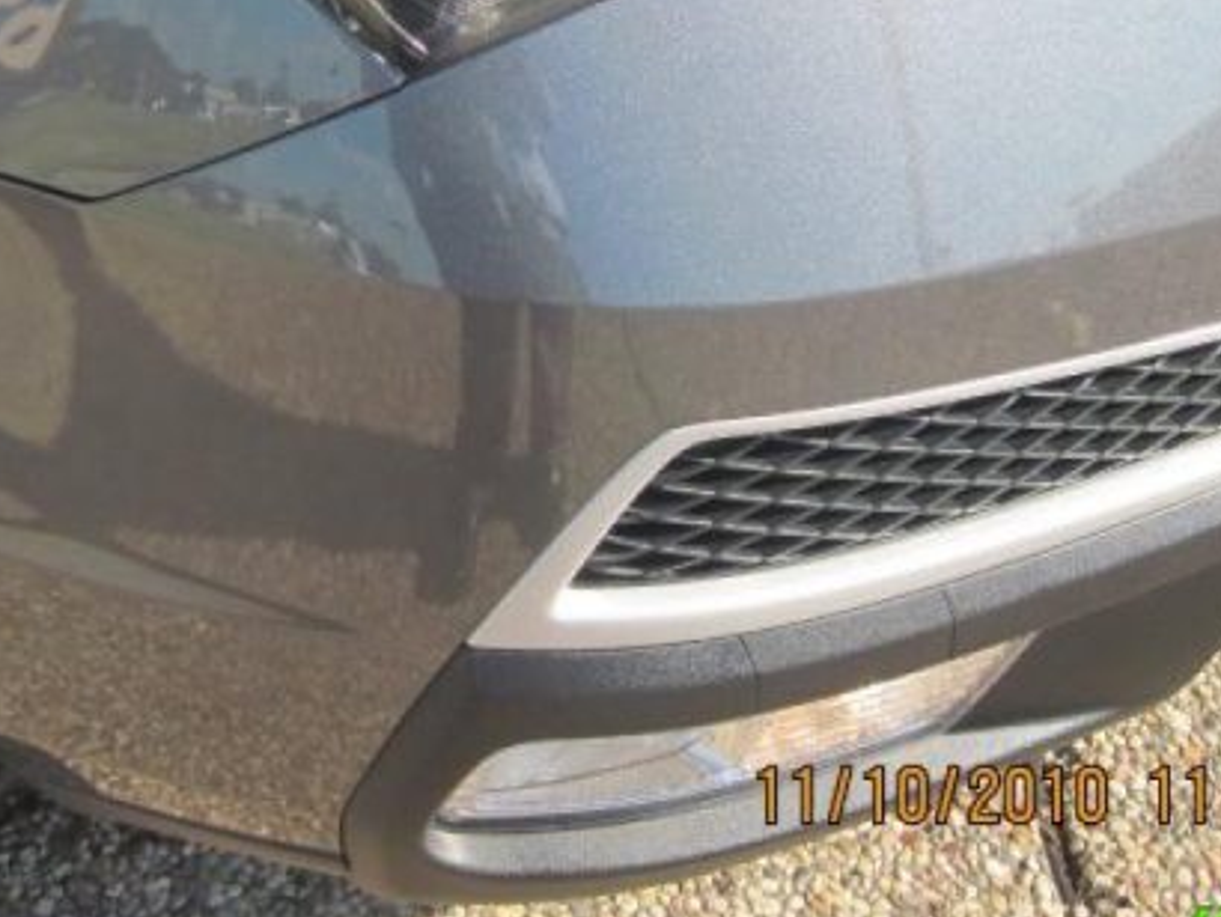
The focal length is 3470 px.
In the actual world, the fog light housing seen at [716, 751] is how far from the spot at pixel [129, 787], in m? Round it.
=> 0.3 m
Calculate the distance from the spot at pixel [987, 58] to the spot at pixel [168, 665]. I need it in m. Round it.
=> 0.5 m
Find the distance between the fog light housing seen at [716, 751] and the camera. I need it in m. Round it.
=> 1.8 m
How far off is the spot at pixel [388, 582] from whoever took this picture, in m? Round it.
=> 1.7 m
